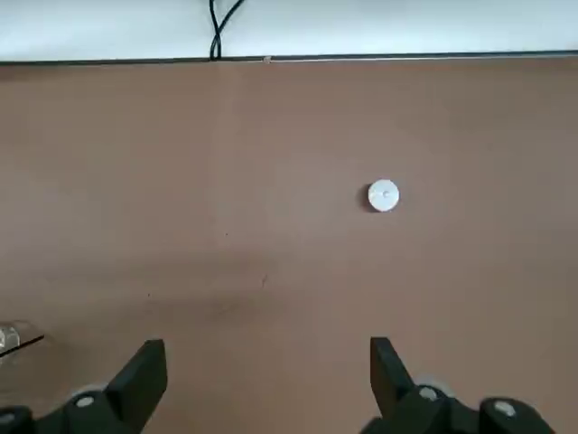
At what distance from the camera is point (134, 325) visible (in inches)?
23.33

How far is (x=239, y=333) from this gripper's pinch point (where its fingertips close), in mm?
471

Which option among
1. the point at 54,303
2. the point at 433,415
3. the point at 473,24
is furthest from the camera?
the point at 473,24

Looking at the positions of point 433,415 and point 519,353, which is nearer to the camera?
point 433,415

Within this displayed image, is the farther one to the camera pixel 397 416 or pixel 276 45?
pixel 276 45

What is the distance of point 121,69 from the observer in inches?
23.81

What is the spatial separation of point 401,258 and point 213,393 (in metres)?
0.398

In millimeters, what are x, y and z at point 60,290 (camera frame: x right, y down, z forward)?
(-389, 122, 589)

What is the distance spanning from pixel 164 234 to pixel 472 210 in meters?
0.540

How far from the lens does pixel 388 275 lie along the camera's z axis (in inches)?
23.93

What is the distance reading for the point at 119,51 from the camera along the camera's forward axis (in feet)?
1.999

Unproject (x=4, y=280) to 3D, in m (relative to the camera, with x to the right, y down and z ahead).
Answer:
(-0.481, 0.105, 0.586)

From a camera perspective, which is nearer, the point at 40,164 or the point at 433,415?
the point at 433,415

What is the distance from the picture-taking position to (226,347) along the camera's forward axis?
1.959ft

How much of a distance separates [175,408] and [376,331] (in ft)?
1.204

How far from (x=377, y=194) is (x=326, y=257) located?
0.447 ft

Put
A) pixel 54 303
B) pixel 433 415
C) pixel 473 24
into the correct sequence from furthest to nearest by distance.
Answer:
pixel 473 24 → pixel 54 303 → pixel 433 415

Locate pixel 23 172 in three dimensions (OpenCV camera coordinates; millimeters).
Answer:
(-455, -79, 592)

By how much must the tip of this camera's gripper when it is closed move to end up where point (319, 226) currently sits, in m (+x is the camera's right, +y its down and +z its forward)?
(0.059, -0.041, 0.452)

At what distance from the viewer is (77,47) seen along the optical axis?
608 mm

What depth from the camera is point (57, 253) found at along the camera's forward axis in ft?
1.937

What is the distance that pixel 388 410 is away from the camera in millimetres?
106

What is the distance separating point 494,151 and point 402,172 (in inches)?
6.77

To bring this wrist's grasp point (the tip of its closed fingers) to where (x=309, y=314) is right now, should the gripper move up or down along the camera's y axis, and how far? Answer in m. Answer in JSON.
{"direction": "down", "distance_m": 0.110}

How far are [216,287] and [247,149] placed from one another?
0.243 m

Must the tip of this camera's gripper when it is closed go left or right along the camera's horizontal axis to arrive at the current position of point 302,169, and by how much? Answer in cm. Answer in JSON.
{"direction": "right", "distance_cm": 3.1}

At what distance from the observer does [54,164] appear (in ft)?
1.951
